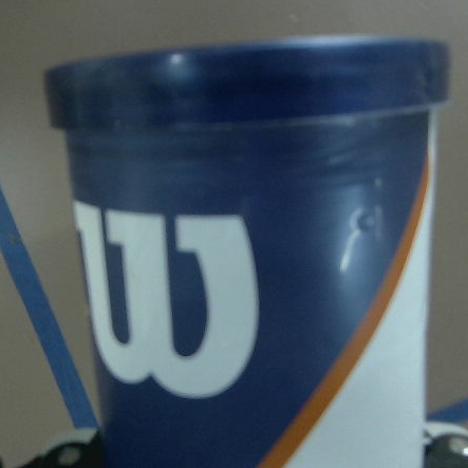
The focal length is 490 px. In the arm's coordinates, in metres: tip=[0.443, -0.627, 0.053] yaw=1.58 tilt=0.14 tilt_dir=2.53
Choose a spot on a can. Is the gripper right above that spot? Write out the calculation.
Can: at (254, 178)
Spot straight below the gripper: (229, 343)
Offset right in the image ≈ -0.010 m, after correcting for the viewing angle (in raw pixels, the point is right of the landing spot)
Offset up in the image ≈ 0.063 m
Image right, in the arm's axes = (cos(yaw), sin(yaw)) = (cos(1.58), sin(1.58)) = (-0.009, 1.000)
Image up, in the arm's axes = (-sin(yaw), cos(yaw)) = (-1.000, -0.009)
Move = offset right × image right + offset up × image up = -0.010 × (-0.009, 1.000) + 0.063 × (-1.000, -0.009) = (-0.063, -0.011) m
New position = tip + move = (0.443, -0.627) + (-0.063, -0.011) = (0.380, -0.638) m
Length of the move = √((-0.063)² + (-0.011)²) = 0.064 m
Lined up (within 0.02 m)? 0.064 ≥ 0.02, so no
